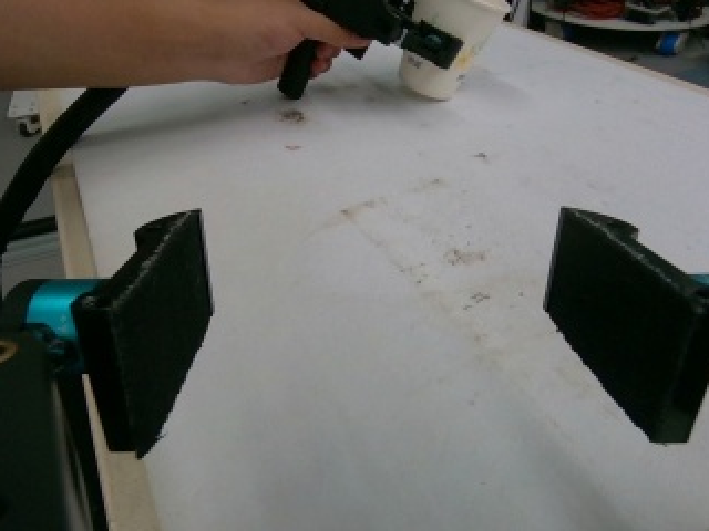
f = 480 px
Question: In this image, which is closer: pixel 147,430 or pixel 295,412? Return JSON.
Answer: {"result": "pixel 147,430"}

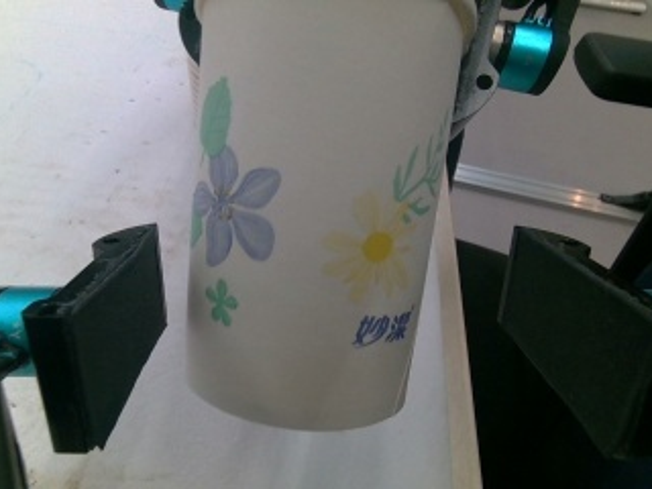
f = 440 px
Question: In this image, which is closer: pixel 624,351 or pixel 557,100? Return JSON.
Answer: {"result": "pixel 624,351"}

